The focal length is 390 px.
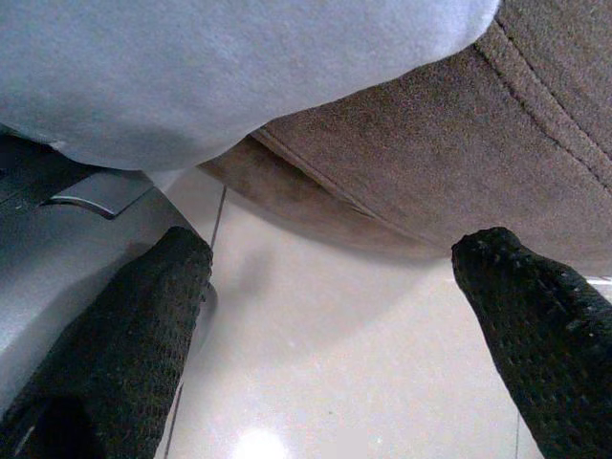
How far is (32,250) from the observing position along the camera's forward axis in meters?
0.081

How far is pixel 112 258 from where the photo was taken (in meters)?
0.094

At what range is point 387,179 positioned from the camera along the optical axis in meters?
0.200

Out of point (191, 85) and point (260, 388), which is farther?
point (260, 388)

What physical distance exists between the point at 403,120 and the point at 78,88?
0.113m

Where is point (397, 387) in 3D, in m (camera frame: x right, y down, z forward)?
(0.113, 0.207, 0.489)

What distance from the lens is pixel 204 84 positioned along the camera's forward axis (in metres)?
0.082

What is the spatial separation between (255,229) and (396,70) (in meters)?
0.355

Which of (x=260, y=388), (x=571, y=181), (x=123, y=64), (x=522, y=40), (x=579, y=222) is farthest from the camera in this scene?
(x=260, y=388)

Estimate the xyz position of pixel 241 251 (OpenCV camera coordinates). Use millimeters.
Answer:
(-72, 30, 422)

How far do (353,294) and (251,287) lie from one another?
0.129 m

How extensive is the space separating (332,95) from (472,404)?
57.8 centimetres

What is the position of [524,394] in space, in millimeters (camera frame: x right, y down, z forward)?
(42, 33, 74)

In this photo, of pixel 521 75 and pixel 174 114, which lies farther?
pixel 521 75

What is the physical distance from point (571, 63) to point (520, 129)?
2.8cm

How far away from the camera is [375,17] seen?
7.1cm

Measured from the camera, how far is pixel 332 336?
457mm

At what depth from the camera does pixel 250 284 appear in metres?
0.423

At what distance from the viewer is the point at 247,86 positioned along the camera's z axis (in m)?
0.083

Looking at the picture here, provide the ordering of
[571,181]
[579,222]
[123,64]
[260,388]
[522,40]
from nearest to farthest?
[123,64] → [522,40] → [571,181] → [579,222] → [260,388]

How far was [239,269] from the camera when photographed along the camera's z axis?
42.0 centimetres

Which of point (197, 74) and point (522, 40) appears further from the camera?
point (522, 40)

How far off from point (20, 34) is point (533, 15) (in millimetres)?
118
